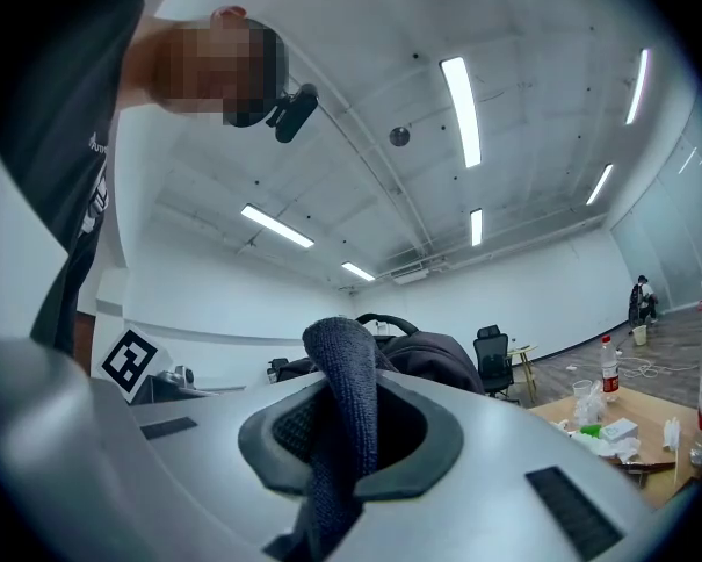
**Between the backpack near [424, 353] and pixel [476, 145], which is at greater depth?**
Pixel [476, 145]

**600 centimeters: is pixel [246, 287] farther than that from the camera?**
No

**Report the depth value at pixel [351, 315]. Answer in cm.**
Approx. 574.7 centimeters

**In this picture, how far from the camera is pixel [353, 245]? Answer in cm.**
Approx. 400.0 centimeters

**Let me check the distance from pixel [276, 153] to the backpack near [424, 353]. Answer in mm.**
Approx. 2783 millimeters

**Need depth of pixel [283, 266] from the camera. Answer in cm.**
Approx. 405.0 centimeters

